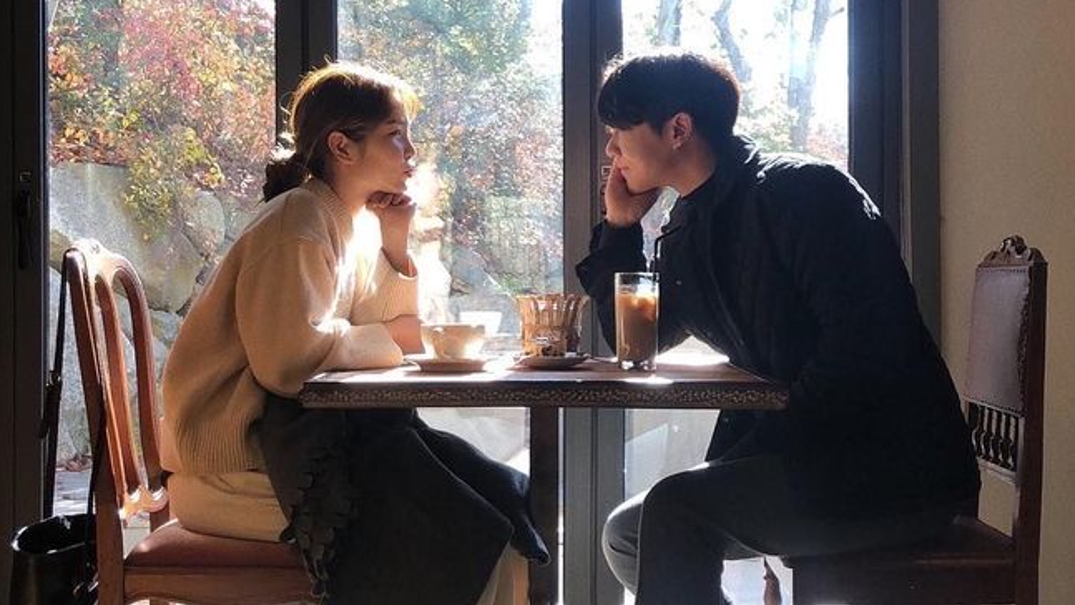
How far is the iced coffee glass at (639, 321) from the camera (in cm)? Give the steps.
Endpoints: (636, 272), (636, 370)
Actual size ≈ 15.9 cm
Apparent size = 370 - 272 = 98 px
Focal length ≈ 1250 px
Distance = focal length × actual size / apparent size = 1250 × 15.9 / 98 = 202.8 cm
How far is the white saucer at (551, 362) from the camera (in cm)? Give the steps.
Endpoints: (515, 361), (588, 359)
Actual size ≈ 11.8 cm
Apparent size = √((588 - 515)² + (361 - 359)²) = 73 px
Distance = focal length × actual size / apparent size = 1250 × 11.8 / 73 = 202.1 cm
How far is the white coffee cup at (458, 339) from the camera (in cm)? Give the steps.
Endpoints: (423, 342), (486, 339)
Actual size ≈ 10.4 cm
Apparent size = √((486 - 423)² + (342 - 339)²) = 63 px
Distance = focal length × actual size / apparent size = 1250 × 10.4 / 63 = 206.3 cm
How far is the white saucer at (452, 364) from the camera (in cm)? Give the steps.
Endpoints: (409, 360), (487, 364)
Actual size ≈ 12.5 cm
Apparent size = √((487 - 409)² + (364 - 360)²) = 78 px
Distance = focal length × actual size / apparent size = 1250 × 12.5 / 78 = 200.3 cm
